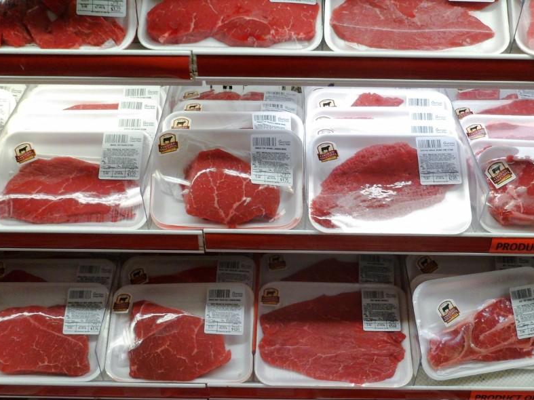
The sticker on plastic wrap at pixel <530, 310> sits 100.1 centimetres from the camera.
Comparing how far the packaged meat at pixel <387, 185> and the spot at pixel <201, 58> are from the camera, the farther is the packaged meat at pixel <387, 185>.
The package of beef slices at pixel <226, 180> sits 91.9 centimetres from the camera.
